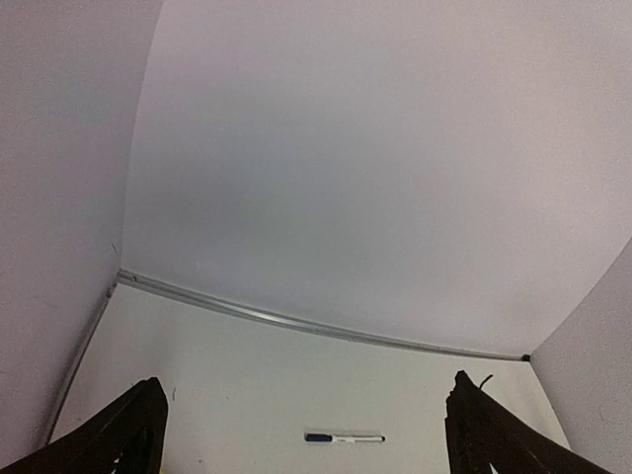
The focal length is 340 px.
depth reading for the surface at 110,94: 36.9 centimeters
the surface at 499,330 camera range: 76.2 centimeters
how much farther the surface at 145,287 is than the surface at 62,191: 25.7 centimeters
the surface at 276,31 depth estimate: 40.5 centimeters
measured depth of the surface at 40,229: 30.0 centimeters
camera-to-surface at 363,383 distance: 58.6 centimeters
